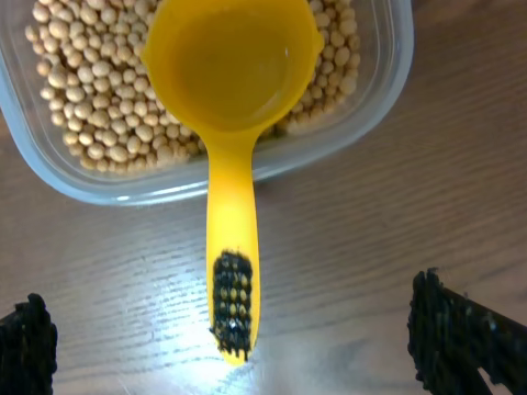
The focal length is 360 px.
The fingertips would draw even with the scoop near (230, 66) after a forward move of 8 centimetres.
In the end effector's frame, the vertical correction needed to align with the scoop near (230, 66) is 6 centimetres up.
